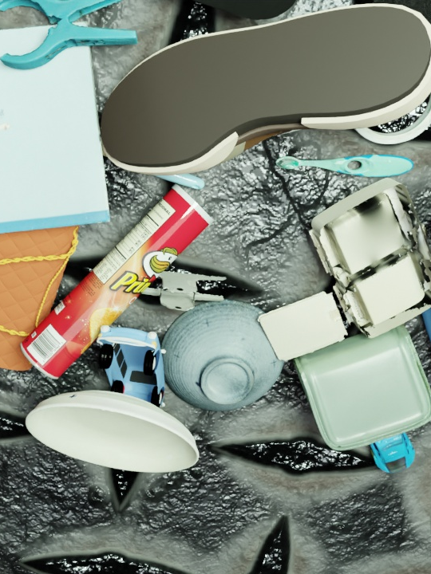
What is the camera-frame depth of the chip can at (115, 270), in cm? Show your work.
Edge pixels: (195, 201), (34, 366)
Real size parallel to the image plane ~ 22.1 cm
Size in pixels = sqrt((195 - 34)**2 + (366 - 201)**2) = 231 px
Focal length ~ 730 px
Distance from the camera = focal length * real size / size in pixels = 730 * 22.1 / 231 = 69.8 cm
